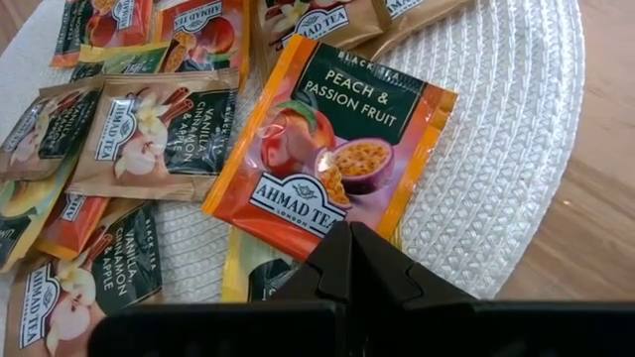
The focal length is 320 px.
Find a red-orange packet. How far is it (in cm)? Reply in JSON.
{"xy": [102, 23], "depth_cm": 20.6}
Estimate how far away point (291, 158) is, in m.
0.11
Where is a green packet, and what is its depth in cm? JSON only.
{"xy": [135, 59], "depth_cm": 18.1}
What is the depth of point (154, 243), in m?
0.13
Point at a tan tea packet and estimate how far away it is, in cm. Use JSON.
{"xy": [155, 148], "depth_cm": 14.5}
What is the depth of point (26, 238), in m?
0.15
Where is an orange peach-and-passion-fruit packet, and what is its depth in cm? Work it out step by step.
Location: (335, 143)
Edge pixels: (282, 250), (375, 63)
Span in the image = sqrt((375 - 282)**2 + (250 - 63)**2) = 209 px
Physical span ~ 7.2 cm
Distance from the camera = focal length * physical span / span in the image = 320 * 7.2 / 209 = 11.0 cm
